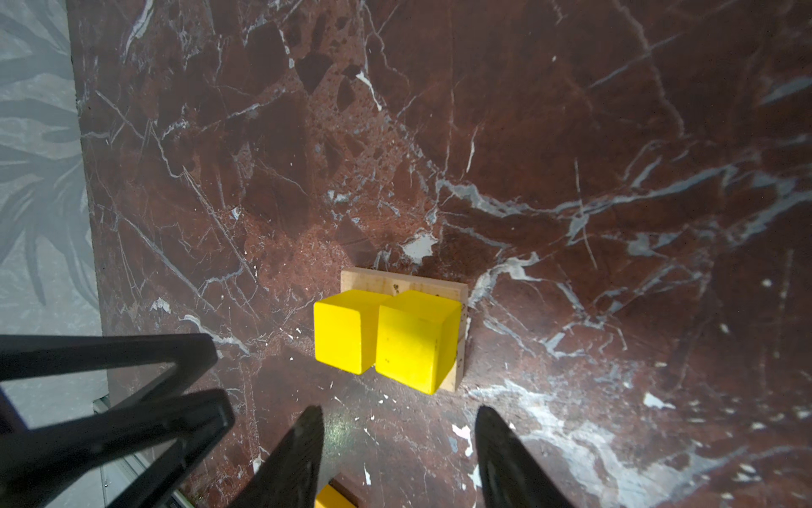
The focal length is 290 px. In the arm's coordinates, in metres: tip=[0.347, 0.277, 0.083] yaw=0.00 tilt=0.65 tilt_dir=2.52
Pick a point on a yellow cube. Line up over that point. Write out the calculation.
Yellow cube: at (418, 320)
Going straight down, the gripper lands at: (428, 379)
Offset right in the picture: about -0.005 m
Offset up in the picture: about 0.023 m
Picture right, in the arm's axes = (cos(yaw), sin(yaw)) = (cos(0.00), sin(0.00)) = (1.000, 0.000)
Picture up, in the arm's axes = (-sin(yaw), cos(yaw)) = (0.000, 1.000)
Move = offset right * picture right + offset up * picture up = -0.005 * (1.000, 0.000) + 0.023 * (0.000, 1.000) = (-0.005, 0.023) m
Target = tip + move = (0.347, 0.277) + (-0.005, 0.023) = (0.342, 0.300) m
Length of the move = sqrt((-0.005)^2 + 0.023^2) = 0.024 m
Lined up before the move (within 0.02 m)? 0.024 >= 0.02, so no
